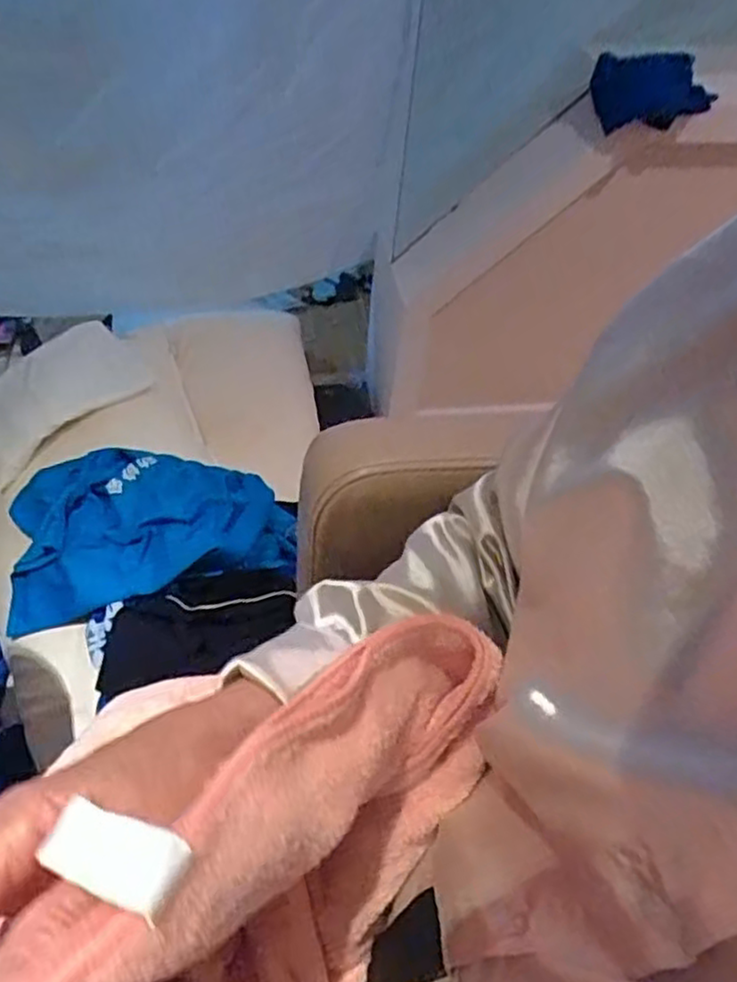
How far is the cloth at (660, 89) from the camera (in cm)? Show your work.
Edge pixels: (592, 106), (716, 94)
Actual size ≈ 17.0 cm
Apparent size = √((716 - 592)² + (106 - 94)²) = 125 px
Focal length ≈ 710 px
Depth = focal length × actual size / apparent size = 710 × 17.0 / 125 = 96.6 cm
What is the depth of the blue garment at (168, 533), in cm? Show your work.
Edge pixels: (11, 584), (295, 514)
Actual size ≈ 36.7 cm
Apparent size = √((295 - 11)² + (584 - 514)²) = 292 px
Depth = focal length × actual size / apparent size = 710 × 36.7 / 292 = 89.2 cm
